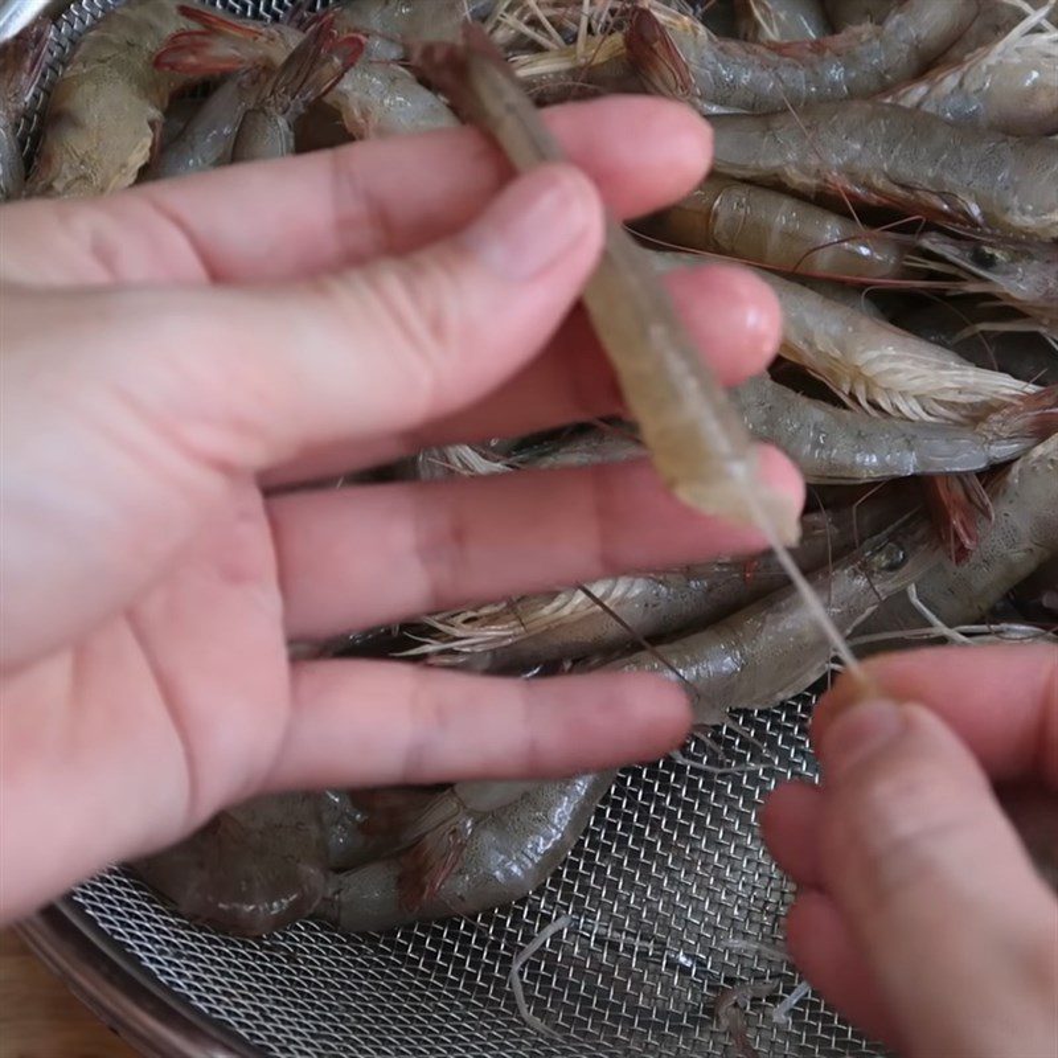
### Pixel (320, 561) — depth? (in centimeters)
29.2

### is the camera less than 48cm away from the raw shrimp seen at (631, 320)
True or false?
true

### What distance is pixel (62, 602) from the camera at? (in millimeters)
255

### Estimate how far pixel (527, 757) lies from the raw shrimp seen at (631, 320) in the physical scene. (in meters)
0.088

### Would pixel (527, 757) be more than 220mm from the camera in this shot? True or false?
true

